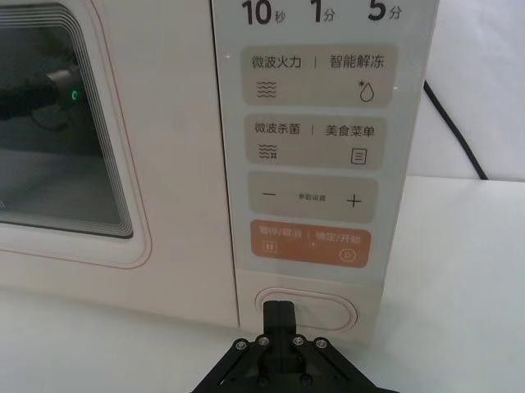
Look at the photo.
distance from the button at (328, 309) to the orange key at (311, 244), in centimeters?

~4.5 centimeters

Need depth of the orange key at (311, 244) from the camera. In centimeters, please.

It's about 15.8 centimeters away.

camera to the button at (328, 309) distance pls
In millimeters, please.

Roughly 177 millimeters.

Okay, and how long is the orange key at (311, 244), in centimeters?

It comes to about 5.7 centimeters.

